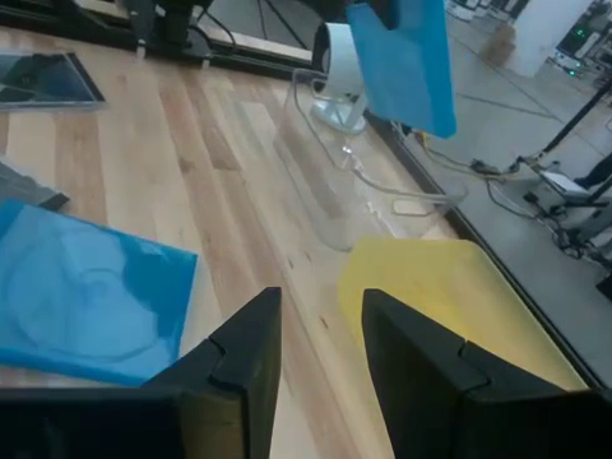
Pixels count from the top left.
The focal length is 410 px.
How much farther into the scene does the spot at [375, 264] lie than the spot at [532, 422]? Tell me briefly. 410 millimeters more distance.
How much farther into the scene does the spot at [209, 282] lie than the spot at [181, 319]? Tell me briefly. 52 millimeters more distance.
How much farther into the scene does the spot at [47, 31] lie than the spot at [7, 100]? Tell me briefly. 137 millimeters more distance.
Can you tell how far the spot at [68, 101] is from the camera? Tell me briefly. Roughly 495 millimeters.
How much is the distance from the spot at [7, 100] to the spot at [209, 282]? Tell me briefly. About 329 millimeters.
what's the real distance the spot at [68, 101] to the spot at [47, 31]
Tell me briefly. Roughly 192 millimeters.
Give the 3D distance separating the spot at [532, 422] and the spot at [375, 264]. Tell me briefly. My estimate is 414 millimeters.
